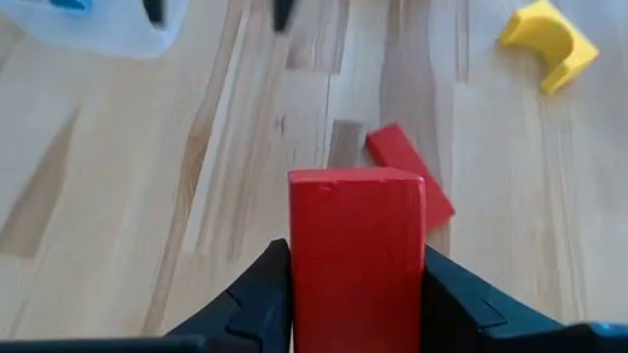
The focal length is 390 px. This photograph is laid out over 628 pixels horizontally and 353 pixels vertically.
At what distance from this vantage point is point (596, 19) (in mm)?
330

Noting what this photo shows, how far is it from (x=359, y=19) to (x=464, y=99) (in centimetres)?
10.8

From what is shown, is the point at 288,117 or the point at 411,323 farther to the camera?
the point at 288,117

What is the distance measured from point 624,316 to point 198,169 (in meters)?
0.293

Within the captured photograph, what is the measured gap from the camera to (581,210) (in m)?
0.266

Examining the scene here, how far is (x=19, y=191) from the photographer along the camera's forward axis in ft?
0.875

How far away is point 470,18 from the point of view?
1.081 ft

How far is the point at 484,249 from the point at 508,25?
0.178m

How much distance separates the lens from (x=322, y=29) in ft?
1.060

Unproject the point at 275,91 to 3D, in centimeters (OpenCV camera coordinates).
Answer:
(-2.9, -6.4, 30.0)

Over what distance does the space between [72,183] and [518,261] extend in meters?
0.308

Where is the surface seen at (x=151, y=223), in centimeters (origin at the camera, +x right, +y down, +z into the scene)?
(-10.9, 3.2, 26.0)

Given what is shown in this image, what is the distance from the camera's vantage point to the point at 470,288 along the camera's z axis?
0.075 meters

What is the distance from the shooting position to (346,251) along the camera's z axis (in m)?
0.082

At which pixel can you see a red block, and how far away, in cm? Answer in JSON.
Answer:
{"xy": [356, 273], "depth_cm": 8.3}

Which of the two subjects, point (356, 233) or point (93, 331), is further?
point (93, 331)

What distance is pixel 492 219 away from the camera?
0.864 feet

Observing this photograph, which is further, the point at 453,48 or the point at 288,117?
the point at 453,48
